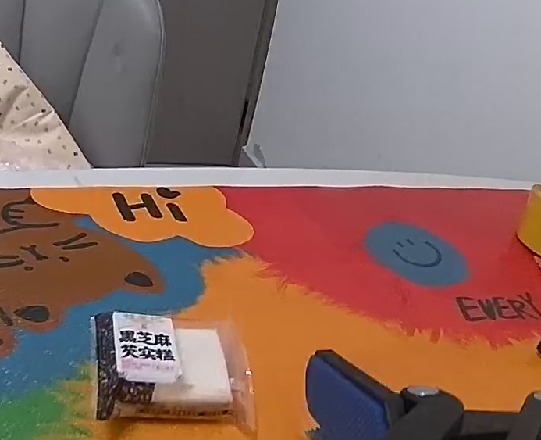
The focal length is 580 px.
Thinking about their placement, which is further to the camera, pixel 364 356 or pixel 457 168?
pixel 457 168

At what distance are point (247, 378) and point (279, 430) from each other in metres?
0.031

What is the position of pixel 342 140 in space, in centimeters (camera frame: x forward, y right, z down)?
(161.5, 20.4, -21.9)

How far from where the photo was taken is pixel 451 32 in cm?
119.9

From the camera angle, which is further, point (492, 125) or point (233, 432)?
point (492, 125)

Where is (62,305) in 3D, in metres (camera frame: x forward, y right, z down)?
(0.314, -0.117, 0.049)

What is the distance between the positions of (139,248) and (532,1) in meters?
0.958

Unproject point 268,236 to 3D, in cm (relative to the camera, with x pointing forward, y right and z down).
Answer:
(43.9, -0.2, 1.2)

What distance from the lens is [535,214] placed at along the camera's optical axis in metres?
0.531

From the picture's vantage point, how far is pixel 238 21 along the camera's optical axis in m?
1.919

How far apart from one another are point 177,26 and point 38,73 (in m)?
1.036

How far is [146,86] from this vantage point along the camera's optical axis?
862 mm

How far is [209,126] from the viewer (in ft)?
6.859

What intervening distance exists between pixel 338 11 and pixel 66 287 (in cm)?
144.8

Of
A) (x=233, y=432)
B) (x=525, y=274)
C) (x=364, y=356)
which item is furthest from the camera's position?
(x=525, y=274)

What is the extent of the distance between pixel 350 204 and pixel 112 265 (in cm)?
23.8

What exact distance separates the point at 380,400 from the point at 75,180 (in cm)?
37.9

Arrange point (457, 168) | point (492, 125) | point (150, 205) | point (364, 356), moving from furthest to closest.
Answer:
point (457, 168), point (492, 125), point (150, 205), point (364, 356)

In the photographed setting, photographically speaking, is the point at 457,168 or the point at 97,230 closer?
the point at 97,230

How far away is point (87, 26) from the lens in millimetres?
875

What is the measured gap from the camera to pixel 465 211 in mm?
573

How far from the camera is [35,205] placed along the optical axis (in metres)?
0.395

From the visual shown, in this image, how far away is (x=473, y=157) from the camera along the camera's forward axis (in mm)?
1174
